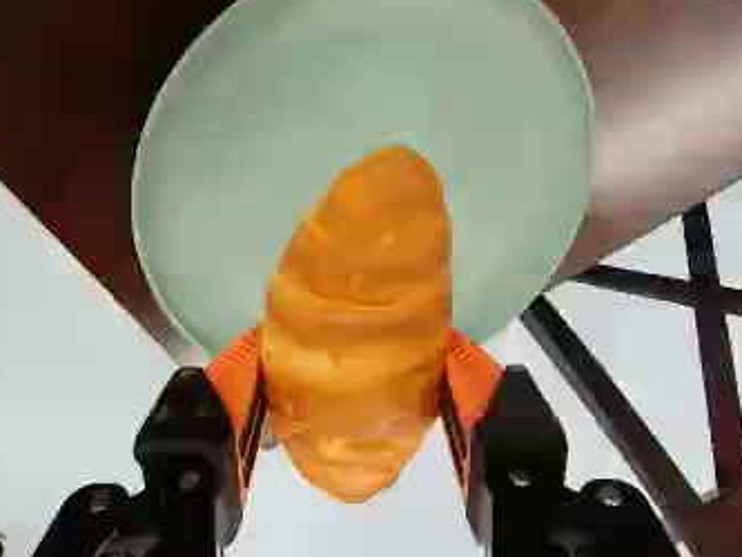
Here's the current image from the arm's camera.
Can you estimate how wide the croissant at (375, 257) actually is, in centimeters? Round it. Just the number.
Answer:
6
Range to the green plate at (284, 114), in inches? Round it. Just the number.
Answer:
10
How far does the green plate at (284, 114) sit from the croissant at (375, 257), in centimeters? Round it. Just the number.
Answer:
14
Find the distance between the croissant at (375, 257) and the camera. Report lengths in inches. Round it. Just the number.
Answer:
6
